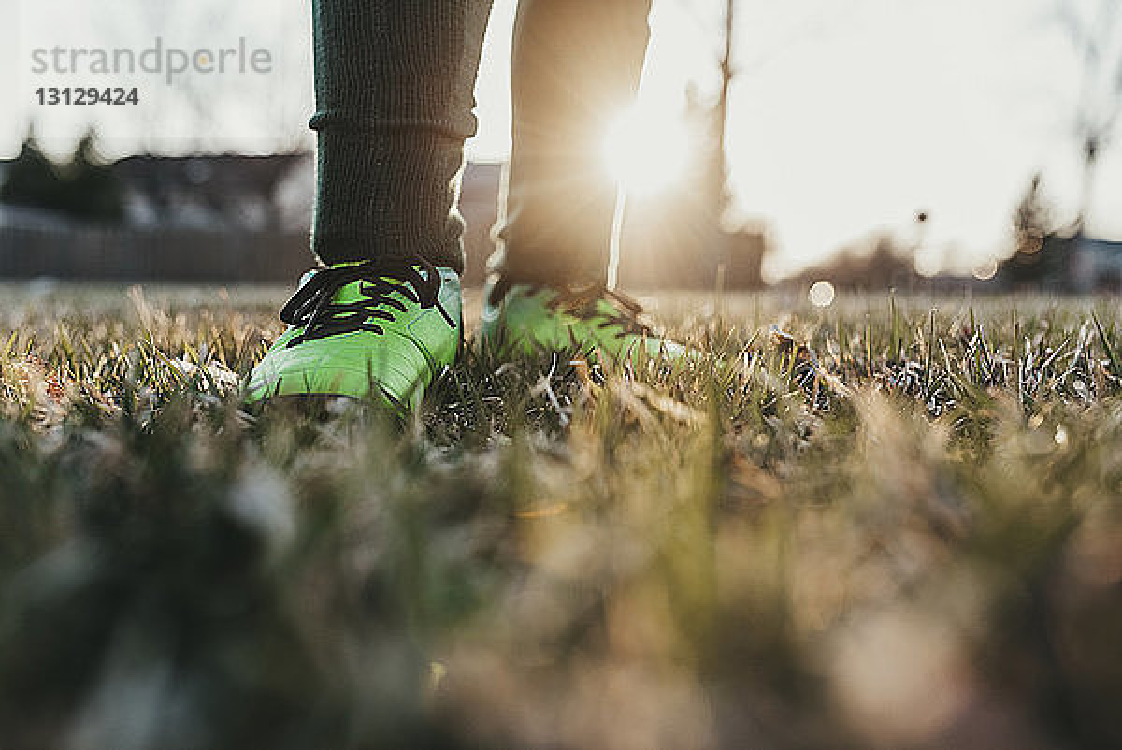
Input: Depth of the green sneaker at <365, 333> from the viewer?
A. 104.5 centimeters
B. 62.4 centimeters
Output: B
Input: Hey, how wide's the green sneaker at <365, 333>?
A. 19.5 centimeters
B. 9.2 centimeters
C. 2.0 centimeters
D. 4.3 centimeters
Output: B
